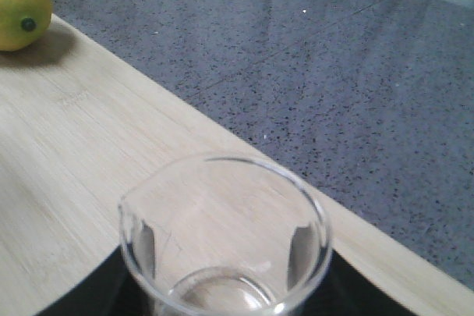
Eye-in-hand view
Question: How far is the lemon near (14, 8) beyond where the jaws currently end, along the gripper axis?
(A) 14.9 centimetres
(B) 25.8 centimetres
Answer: (A)

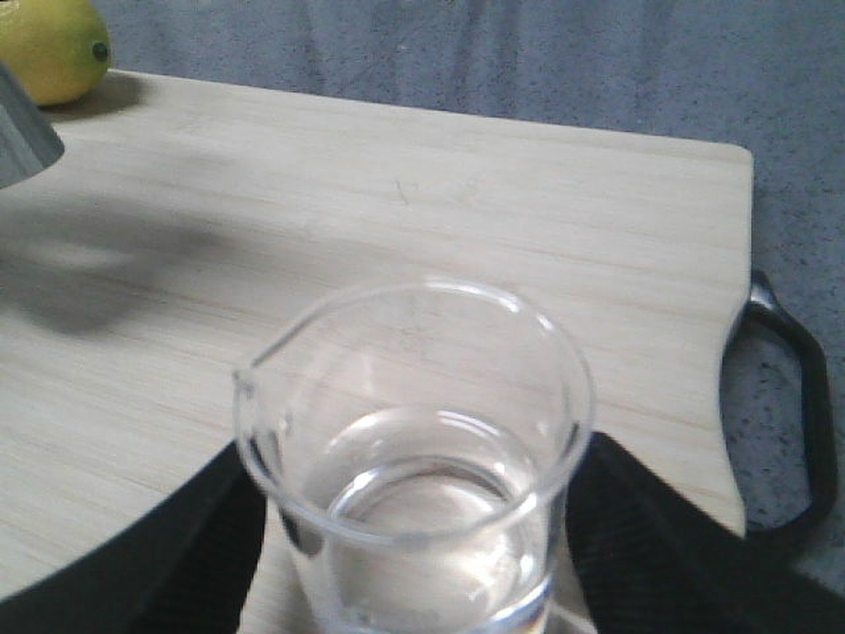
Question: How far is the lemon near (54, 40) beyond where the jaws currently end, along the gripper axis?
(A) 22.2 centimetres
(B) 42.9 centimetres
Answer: (A)

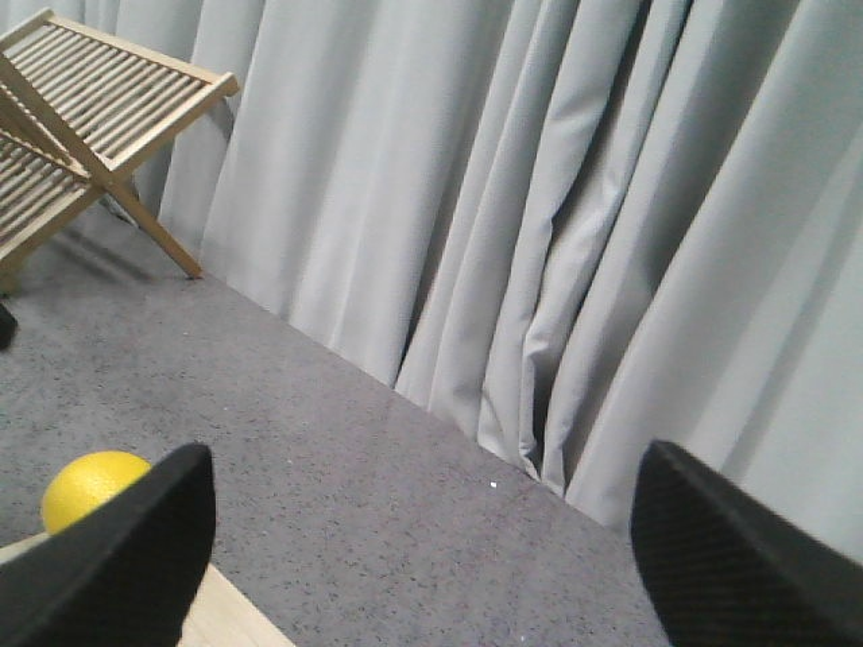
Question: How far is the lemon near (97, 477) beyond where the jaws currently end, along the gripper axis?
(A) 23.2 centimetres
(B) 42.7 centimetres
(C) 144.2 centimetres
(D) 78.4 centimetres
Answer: (A)

